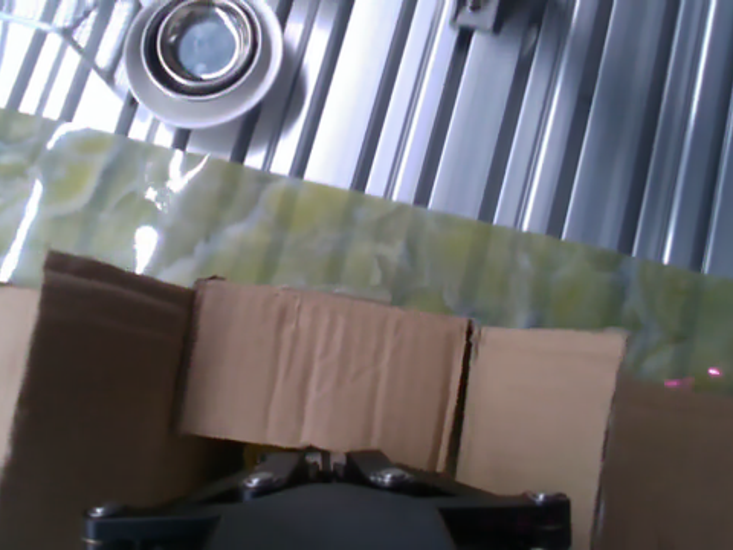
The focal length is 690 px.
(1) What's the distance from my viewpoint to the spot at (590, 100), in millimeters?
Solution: 416 mm.
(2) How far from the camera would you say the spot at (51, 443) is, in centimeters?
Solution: 21.5 cm.
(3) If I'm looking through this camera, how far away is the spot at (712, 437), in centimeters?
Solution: 36.5 cm.
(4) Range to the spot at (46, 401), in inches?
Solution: 8.4 in.
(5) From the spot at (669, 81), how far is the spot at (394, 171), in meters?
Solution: 0.169 m.
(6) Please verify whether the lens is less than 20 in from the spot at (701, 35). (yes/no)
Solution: Yes.
